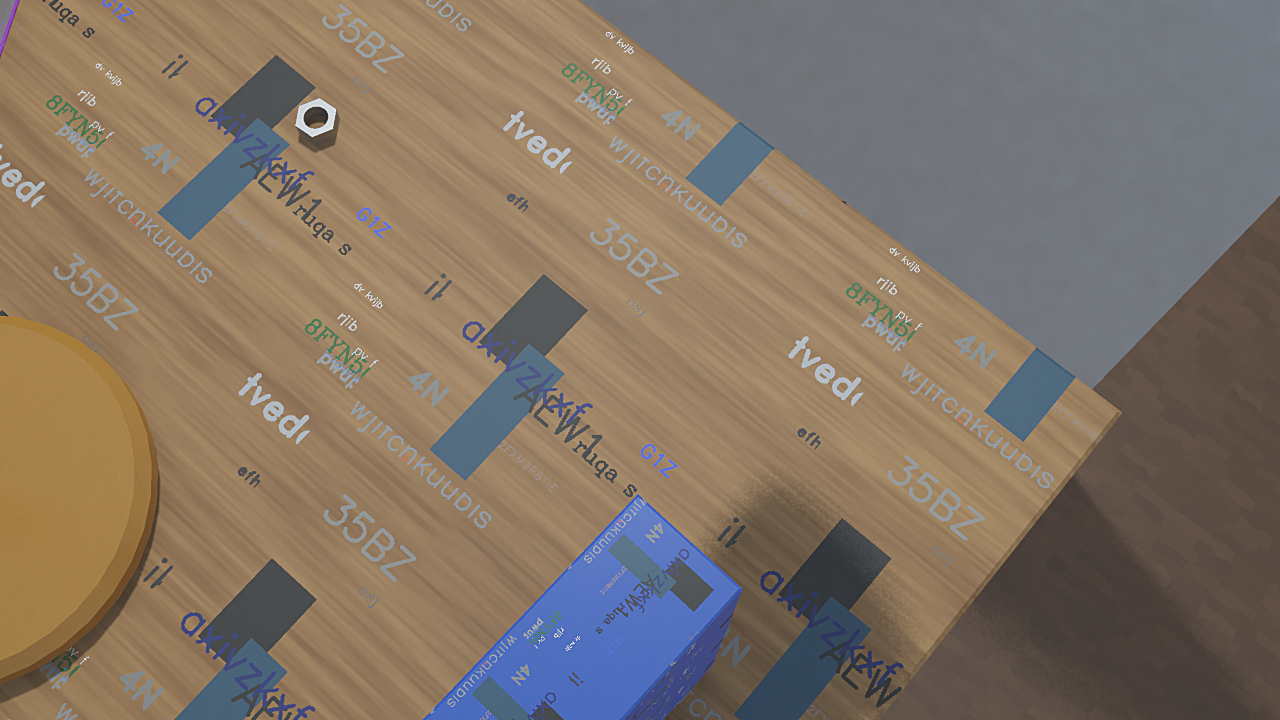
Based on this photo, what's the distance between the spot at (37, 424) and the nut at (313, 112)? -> 17.3 cm
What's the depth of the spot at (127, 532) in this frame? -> 56.1 cm
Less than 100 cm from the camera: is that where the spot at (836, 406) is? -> Yes
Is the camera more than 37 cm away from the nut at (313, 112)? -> Yes
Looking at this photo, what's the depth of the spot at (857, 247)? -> 61.8 cm
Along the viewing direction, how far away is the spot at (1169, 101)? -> 92.4 cm
